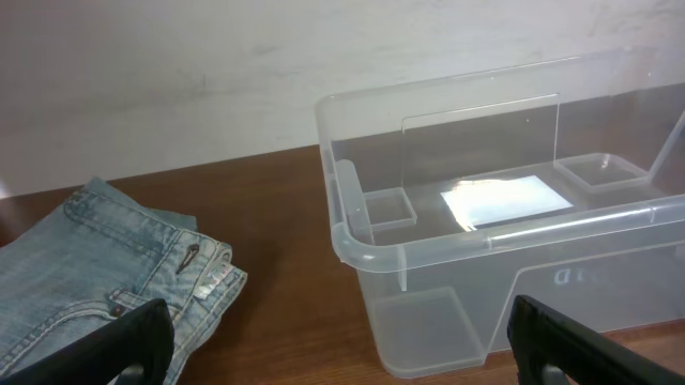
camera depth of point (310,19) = 52.8 cm
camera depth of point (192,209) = 49.6 cm
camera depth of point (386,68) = 57.7 cm
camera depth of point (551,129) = 43.1 cm
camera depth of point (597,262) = 20.5 cm
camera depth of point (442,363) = 24.4 cm
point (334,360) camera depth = 26.9 cm
